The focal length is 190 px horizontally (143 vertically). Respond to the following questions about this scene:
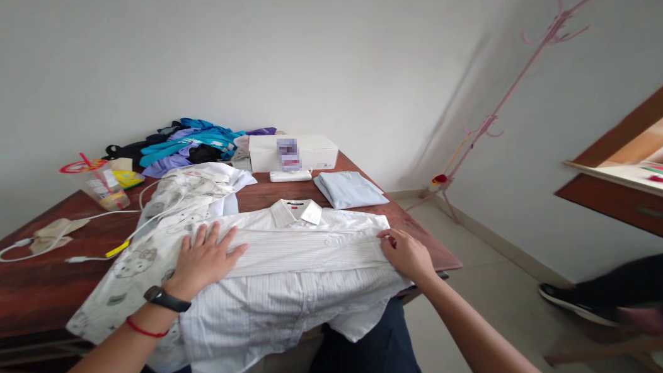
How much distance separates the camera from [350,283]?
413mm

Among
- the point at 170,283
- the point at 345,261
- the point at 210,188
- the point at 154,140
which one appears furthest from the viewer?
the point at 154,140

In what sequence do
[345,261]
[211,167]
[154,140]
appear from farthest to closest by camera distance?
[154,140]
[211,167]
[345,261]

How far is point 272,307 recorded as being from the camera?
1.213 feet

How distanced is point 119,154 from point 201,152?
321 millimetres

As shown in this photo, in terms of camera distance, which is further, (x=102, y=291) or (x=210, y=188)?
(x=210, y=188)

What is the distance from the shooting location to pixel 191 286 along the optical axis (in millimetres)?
298

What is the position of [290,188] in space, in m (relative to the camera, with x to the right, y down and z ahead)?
(-0.142, 0.009, 0.653)

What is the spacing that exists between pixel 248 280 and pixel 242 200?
29.0 cm

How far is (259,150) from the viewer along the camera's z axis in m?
0.662

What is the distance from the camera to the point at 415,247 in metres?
0.442

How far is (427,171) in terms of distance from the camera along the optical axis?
1.743 m

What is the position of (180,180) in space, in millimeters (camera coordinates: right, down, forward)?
(-440, -22, 506)

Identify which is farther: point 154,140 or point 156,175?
point 154,140

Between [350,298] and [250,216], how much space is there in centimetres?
32.2

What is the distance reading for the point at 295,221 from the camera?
1.666 feet

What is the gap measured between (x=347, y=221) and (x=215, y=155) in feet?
2.112

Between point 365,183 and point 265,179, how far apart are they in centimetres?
35.1

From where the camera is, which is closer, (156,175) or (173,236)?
(173,236)

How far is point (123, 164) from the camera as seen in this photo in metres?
0.565

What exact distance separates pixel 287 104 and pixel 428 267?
1.074m

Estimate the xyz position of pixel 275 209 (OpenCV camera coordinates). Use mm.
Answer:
(-157, 83, 533)

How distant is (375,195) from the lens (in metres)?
0.626
